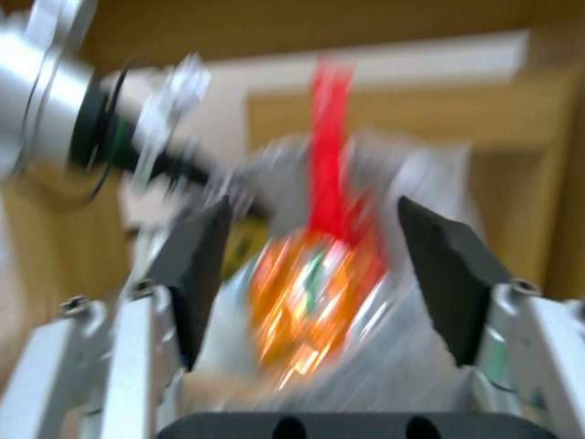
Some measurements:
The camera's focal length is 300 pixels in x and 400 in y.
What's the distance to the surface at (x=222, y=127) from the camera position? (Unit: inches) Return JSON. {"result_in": 47.4}
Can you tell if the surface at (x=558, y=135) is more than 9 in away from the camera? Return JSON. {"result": true}
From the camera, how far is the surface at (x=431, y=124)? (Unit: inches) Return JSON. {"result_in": 20.8}
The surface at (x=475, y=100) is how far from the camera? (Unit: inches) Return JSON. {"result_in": 20.0}
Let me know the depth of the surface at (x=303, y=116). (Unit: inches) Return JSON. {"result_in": 22.4}
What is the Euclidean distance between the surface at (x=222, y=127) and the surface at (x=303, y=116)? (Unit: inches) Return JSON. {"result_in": 28.4}
